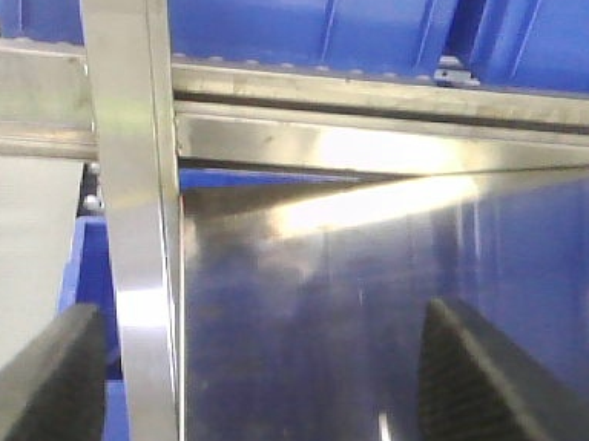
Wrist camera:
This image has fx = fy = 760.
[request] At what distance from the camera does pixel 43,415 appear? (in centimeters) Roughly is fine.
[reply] 9 centimeters
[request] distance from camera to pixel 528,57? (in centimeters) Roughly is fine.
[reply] 75 centimeters
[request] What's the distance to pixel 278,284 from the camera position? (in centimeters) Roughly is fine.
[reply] 54 centimeters
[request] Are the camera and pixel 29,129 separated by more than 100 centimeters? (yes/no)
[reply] no
